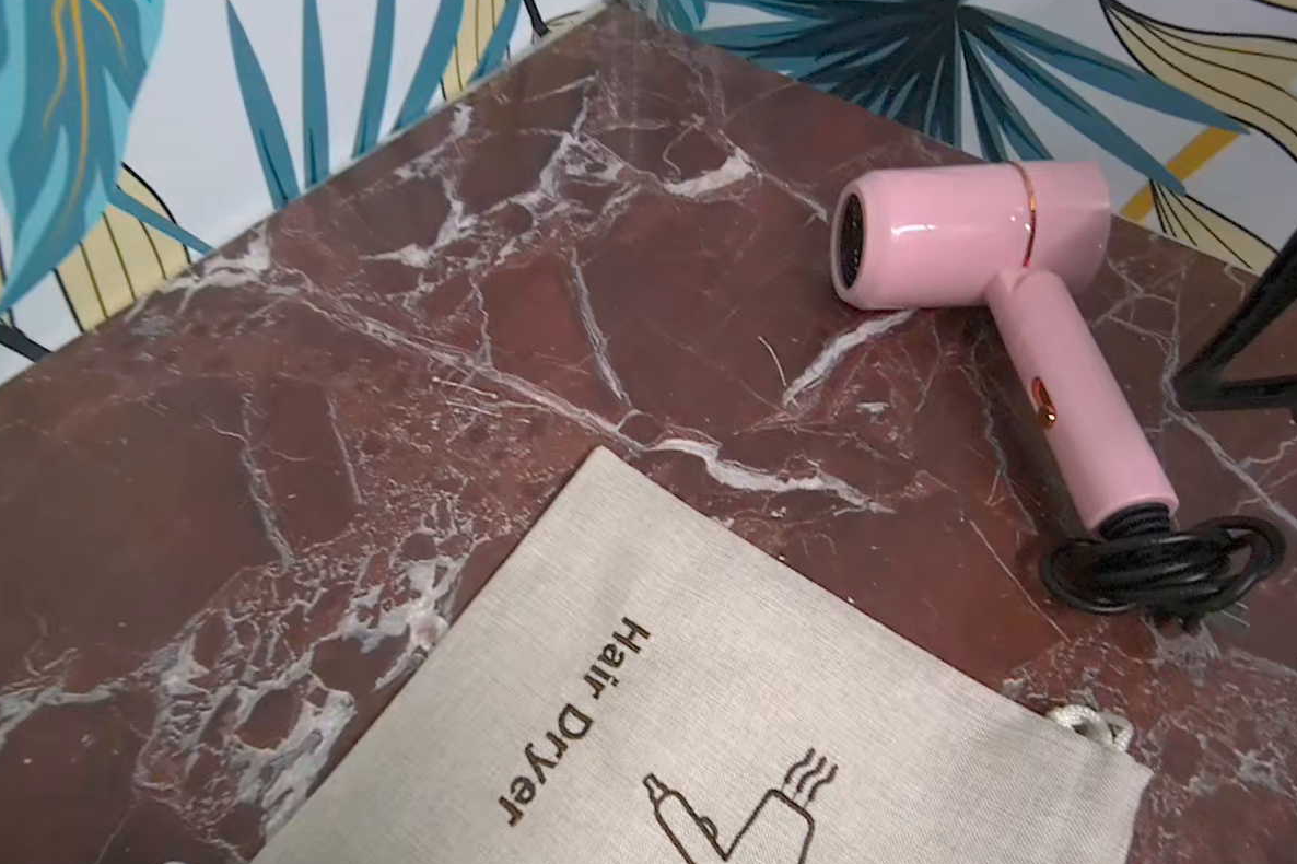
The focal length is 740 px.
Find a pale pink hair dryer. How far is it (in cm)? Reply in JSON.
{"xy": [953, 235], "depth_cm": 36.4}
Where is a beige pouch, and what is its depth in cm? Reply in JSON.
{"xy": [646, 841], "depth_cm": 27.1}
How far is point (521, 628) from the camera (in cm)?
31.4
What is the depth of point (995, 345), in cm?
39.9
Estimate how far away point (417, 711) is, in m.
0.292
